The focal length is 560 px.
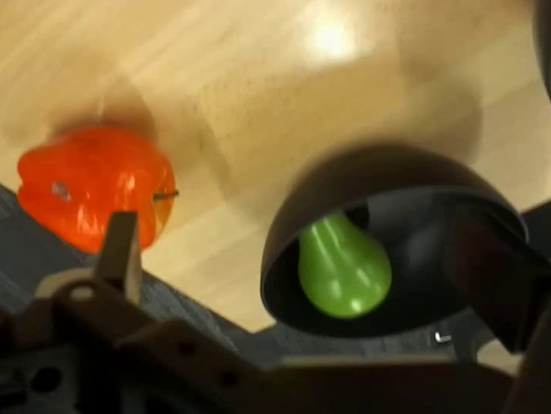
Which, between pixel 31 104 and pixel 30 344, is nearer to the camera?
pixel 30 344

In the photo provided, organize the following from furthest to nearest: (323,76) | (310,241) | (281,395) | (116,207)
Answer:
(310,241) → (323,76) → (116,207) → (281,395)

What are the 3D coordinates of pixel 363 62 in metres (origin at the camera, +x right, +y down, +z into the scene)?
(0.048, -0.081, 0.322)

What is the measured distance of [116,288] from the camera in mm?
120

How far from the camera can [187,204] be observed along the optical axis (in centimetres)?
38.7

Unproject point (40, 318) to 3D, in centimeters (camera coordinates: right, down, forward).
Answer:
(-4.7, 2.3, 10.8)

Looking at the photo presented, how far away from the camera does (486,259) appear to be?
14.7 centimetres

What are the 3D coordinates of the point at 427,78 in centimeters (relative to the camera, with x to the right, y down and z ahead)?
(8.7, -7.4, 33.8)

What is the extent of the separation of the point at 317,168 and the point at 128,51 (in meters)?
0.145

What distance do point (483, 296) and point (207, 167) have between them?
24.2 centimetres

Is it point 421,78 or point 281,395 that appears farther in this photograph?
point 421,78

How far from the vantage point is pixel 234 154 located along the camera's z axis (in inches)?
14.15

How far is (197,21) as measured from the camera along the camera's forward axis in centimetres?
28.8

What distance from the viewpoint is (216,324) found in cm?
212.0

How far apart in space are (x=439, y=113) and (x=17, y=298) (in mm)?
1795

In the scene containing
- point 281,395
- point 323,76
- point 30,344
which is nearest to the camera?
point 281,395

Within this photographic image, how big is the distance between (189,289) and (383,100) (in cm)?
22.4

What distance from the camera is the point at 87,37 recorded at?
0.285 meters

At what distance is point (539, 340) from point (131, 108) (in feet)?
0.889

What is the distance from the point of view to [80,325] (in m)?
0.101

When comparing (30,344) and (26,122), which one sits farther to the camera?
(26,122)

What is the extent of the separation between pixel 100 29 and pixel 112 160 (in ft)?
0.221

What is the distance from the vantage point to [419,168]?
33.2 centimetres
